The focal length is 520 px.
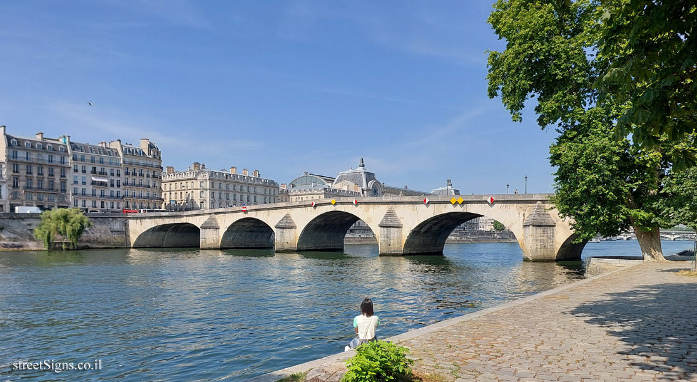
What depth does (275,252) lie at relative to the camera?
6159 cm

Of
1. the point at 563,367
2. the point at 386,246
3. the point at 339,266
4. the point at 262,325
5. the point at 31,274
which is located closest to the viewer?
the point at 563,367

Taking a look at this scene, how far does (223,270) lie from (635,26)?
3509cm

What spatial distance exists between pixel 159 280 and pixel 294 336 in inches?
732

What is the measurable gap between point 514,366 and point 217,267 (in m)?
36.0

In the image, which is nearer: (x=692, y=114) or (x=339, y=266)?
(x=692, y=114)

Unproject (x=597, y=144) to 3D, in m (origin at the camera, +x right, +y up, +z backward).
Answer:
(12.56, 2.33, -26.12)

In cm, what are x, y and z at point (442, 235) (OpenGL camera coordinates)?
(1116, -533, -6147)

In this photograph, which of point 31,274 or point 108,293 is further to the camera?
point 31,274

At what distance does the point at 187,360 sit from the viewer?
1289 cm

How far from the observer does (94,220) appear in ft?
238

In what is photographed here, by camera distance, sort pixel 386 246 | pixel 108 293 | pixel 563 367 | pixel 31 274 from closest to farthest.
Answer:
pixel 563 367 < pixel 108 293 < pixel 31 274 < pixel 386 246

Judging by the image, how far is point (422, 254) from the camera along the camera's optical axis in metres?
57.7

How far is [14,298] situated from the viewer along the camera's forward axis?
2372 cm

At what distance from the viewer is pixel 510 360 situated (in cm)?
840

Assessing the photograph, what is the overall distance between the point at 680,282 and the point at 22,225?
71.7 metres

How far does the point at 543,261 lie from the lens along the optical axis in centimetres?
4194

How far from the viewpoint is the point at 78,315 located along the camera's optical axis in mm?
19422

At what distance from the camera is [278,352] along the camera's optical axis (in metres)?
13.5

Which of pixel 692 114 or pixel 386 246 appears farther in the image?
pixel 386 246

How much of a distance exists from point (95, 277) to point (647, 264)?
32.0 m

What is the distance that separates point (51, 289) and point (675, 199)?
103 feet

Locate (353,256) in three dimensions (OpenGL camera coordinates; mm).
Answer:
(540, -7419, -58938)
